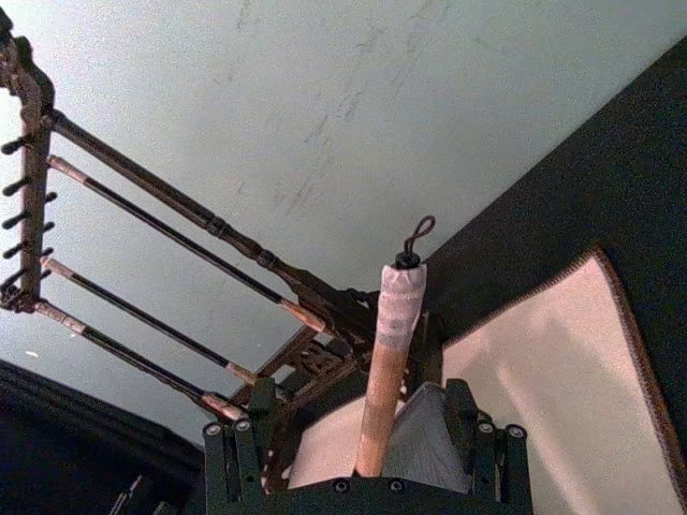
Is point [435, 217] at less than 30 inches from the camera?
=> Yes.
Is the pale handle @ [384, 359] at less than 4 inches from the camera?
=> No.
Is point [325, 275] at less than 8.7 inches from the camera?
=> No.
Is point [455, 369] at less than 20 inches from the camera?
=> Yes.
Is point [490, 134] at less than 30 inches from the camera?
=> Yes.
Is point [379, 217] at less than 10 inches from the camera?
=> No.
